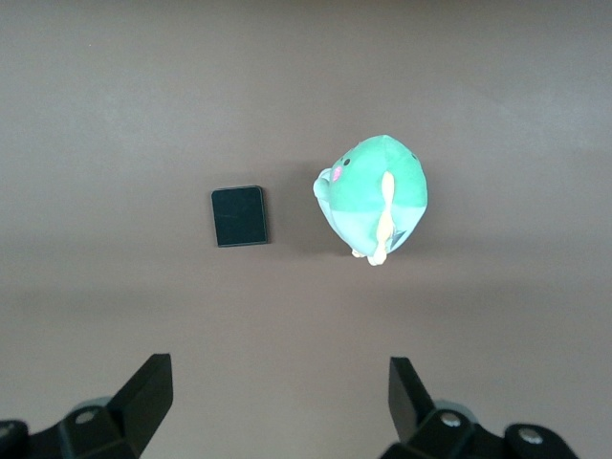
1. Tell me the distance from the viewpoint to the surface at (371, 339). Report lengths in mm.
573 millimeters.
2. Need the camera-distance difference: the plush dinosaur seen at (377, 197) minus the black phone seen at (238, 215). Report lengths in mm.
-182 millimeters.
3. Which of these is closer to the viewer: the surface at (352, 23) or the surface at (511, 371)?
The surface at (352, 23).
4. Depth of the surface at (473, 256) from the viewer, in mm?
550 millimeters.
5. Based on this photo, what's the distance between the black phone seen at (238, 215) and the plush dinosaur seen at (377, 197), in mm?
247 millimeters.
